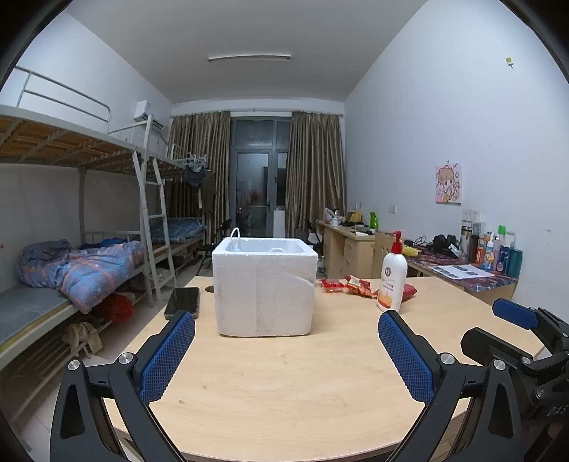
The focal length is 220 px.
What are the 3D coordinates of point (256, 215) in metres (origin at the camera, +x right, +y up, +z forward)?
(-0.543, 0.576, 3.985)

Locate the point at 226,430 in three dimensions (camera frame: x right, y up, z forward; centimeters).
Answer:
(-6.8, -20.8, 17.7)

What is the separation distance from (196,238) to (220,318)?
3.189m

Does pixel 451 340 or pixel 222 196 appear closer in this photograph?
pixel 451 340

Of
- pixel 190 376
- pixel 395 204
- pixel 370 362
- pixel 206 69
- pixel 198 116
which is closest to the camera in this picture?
pixel 190 376

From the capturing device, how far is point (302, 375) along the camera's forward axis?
0.937 ft

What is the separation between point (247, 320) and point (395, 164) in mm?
2326

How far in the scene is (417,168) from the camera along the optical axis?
1.666 metres

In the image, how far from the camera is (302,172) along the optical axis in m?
3.712

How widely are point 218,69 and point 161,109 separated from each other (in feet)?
4.531

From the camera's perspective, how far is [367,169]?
9.198 ft

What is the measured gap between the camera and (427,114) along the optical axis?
136.2 centimetres

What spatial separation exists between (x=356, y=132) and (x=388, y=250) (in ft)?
8.991

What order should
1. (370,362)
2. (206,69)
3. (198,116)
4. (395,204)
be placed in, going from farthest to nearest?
(198,116)
(206,69)
(395,204)
(370,362)

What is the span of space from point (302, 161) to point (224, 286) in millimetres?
3709

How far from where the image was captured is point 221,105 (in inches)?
134.75

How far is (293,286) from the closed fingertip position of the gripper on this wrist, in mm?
243

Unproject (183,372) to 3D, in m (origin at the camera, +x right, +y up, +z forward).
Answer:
(-0.155, -0.189, 0.264)

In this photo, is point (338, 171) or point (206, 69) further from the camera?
point (338, 171)

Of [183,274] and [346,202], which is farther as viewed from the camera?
[346,202]

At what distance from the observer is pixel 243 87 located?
307.9 centimetres

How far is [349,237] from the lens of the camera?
2039mm

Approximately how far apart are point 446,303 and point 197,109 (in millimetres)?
4614

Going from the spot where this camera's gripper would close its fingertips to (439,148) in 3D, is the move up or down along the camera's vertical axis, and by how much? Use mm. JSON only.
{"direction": "up", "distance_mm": 831}

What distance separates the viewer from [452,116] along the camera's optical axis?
1.056 metres

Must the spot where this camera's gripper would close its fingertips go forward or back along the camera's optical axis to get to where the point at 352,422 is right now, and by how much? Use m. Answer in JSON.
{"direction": "forward", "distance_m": 0.060}

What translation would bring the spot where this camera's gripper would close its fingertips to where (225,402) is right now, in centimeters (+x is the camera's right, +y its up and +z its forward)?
(-7.7, -16.4, 9.2)
